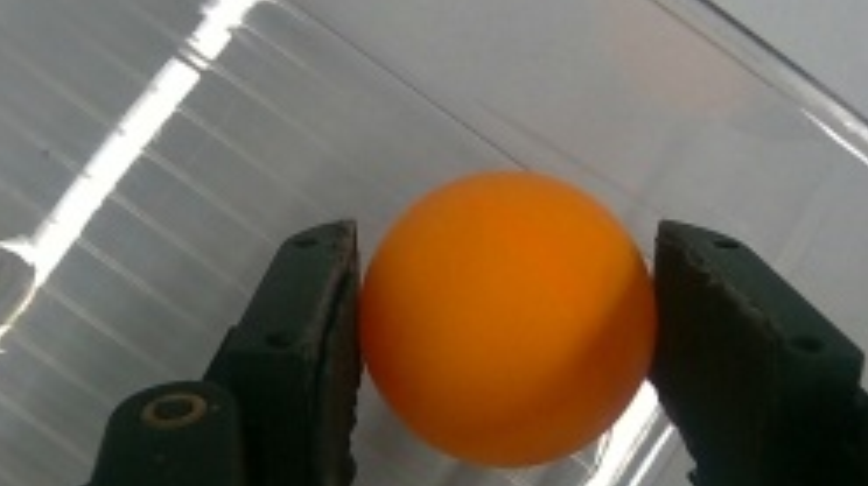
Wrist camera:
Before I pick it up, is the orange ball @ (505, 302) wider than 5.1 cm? no
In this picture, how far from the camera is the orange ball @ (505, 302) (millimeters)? 83 mm
